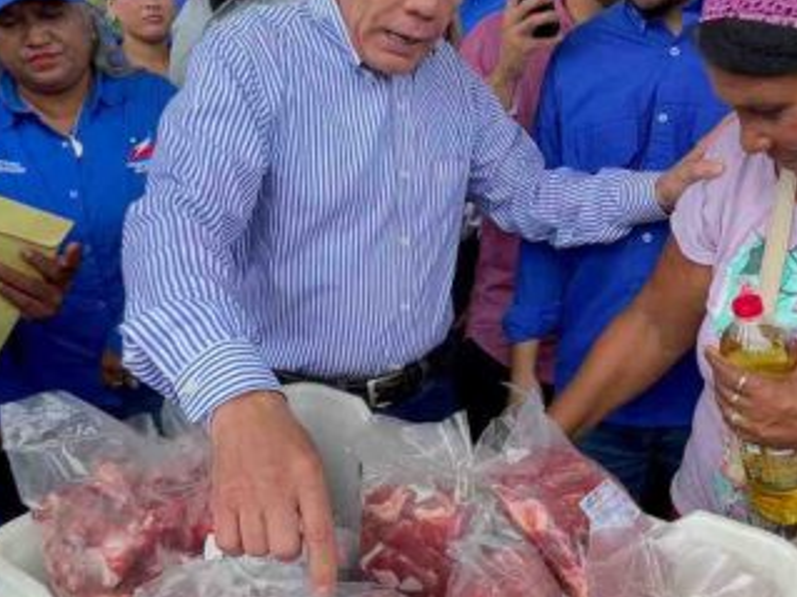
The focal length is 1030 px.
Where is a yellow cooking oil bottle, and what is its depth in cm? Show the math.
Location: (773, 465)
Endpoints: (745, 293), (795, 525)
Span in pixels = sqrt((795 - 745)^2 + (525 - 293)^2) = 237 px
Physical span ≈ 22.4 cm
Distance = focal length * physical span / span in pixels = 1030 * 22.4 / 237 = 97.4 cm
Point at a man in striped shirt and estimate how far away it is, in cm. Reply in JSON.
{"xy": [341, 198], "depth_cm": 119.8}
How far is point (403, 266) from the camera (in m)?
1.275
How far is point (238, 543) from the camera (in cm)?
73.2
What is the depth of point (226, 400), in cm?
80.8
